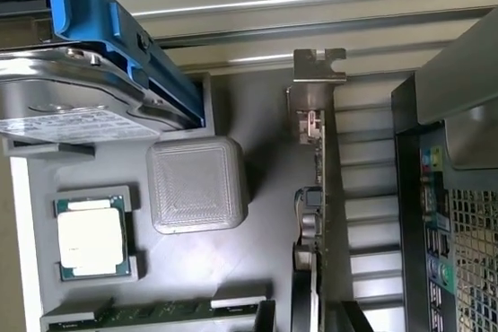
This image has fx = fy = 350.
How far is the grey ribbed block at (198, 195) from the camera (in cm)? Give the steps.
Physical span ≈ 2.9 cm
Edge pixels: (193, 139), (202, 231)
Span in pixels = sqrt((202 - 193)^2 + (231 - 139)^2) = 92 px
Depth = focal length * physical span / span in pixels = 350 * 2.9 / 92 = 11.0 cm
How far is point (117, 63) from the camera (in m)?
0.117
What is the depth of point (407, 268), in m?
0.241
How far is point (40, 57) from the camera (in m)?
0.102
